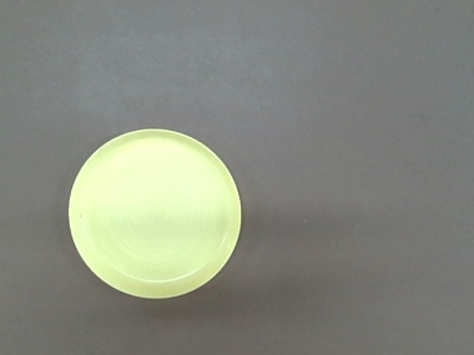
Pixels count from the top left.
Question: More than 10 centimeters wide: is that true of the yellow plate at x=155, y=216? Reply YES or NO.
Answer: YES

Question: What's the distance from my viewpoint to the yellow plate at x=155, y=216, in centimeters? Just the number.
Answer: 53.6

